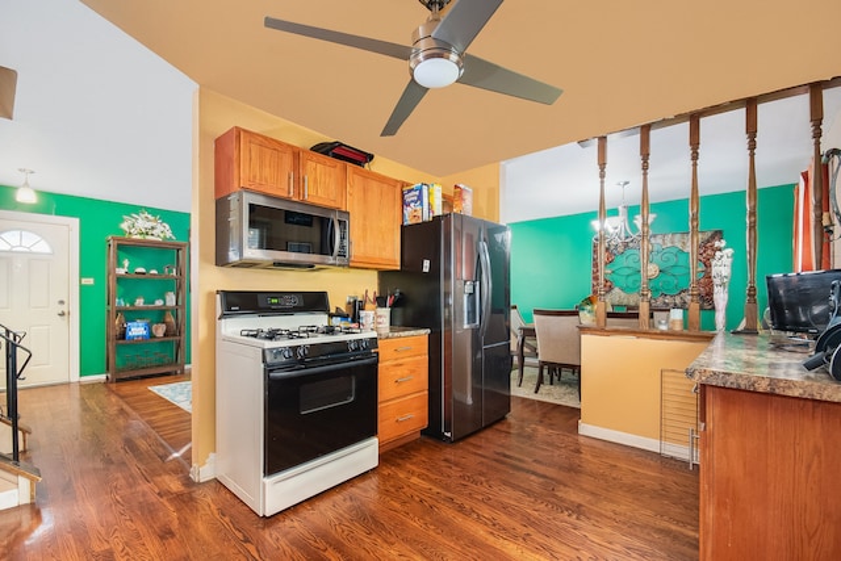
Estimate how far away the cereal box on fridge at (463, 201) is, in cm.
333.6
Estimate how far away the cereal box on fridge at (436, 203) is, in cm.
315.0
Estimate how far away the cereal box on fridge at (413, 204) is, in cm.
310.7
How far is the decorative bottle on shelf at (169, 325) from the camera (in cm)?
529.7
